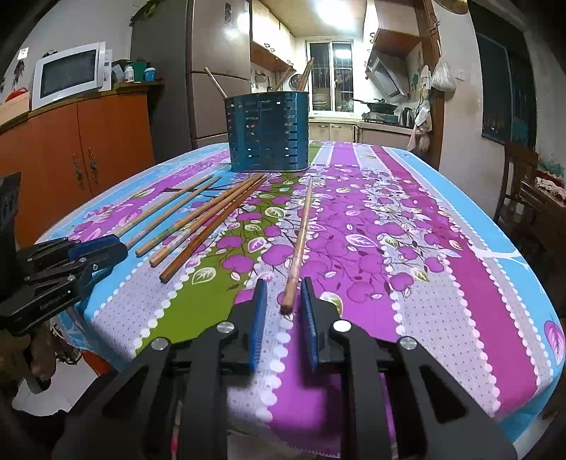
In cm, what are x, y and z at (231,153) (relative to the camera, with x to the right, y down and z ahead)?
(-9.8, -14.9, 37.7)

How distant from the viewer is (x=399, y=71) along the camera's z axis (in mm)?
1530

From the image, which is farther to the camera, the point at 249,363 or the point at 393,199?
the point at 393,199

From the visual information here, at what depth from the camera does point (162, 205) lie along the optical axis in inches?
10.49

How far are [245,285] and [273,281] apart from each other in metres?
0.019

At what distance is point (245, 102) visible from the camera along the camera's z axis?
0.309 meters

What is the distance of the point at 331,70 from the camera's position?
279.3 cm

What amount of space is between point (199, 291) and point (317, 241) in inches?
3.99

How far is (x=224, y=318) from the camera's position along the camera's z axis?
11.6 centimetres

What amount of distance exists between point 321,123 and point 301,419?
130.19 inches

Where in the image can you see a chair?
[515,184]

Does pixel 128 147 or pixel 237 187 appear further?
pixel 128 147

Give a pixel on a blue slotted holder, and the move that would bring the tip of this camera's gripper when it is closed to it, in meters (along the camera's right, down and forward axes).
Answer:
[269,131], offset (-0.025, -0.206, 0.201)

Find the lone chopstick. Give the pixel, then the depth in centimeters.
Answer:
(301,234), 19.0 centimeters

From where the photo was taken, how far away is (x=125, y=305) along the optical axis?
119mm

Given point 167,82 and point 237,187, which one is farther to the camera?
point 167,82

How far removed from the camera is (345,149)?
0.574 metres

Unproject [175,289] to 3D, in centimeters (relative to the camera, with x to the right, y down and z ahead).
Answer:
(-7.6, 3.9, 13.6)

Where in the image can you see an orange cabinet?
(88, 142)

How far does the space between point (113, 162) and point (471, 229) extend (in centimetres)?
116.5

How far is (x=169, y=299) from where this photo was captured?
0.128 metres
